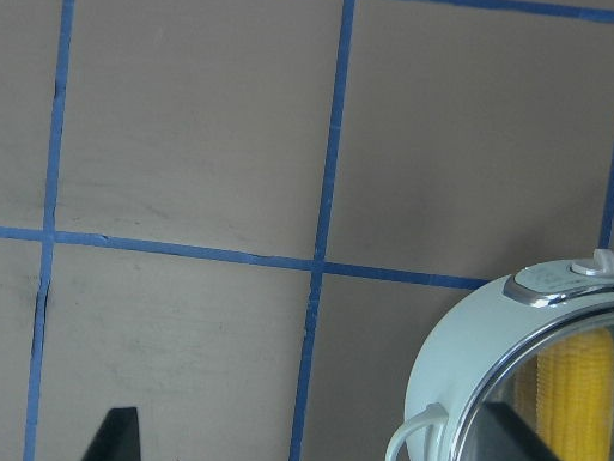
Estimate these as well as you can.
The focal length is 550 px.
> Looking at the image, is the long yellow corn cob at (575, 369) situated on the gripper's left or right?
right
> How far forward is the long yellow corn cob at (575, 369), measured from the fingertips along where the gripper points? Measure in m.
0.219
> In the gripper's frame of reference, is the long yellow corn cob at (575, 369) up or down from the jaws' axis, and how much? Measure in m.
0.072 down
